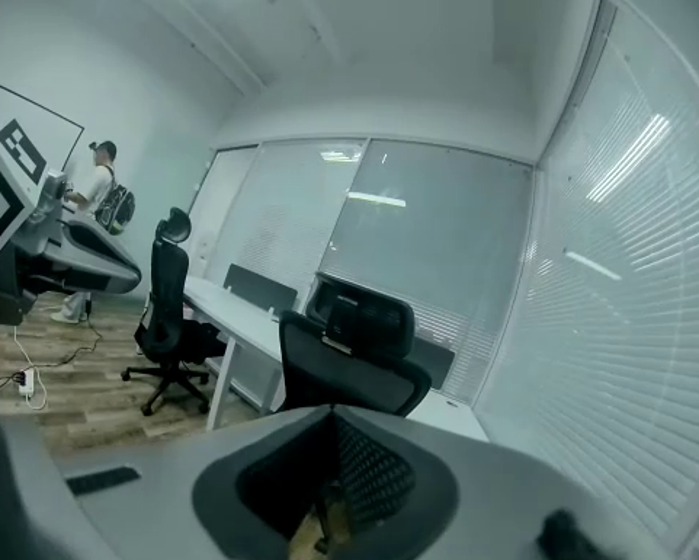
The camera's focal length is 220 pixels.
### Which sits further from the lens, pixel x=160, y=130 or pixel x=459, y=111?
pixel x=160, y=130

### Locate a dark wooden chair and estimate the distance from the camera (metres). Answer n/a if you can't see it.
n/a

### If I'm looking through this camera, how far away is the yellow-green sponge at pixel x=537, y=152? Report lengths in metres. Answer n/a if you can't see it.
n/a

